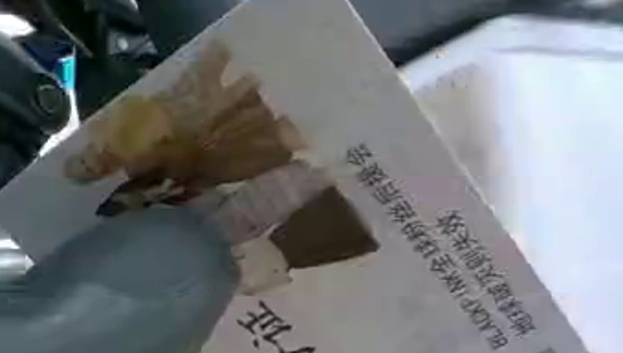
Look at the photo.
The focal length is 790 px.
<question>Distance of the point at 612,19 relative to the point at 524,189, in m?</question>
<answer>0.10 m</answer>
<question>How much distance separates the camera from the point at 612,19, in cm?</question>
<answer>44 cm</answer>
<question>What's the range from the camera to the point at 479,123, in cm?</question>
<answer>43 cm</answer>
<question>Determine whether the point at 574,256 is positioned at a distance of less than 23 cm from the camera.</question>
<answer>No</answer>
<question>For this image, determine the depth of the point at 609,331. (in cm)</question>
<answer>42 cm</answer>
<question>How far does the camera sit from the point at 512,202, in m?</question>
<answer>0.41 m</answer>
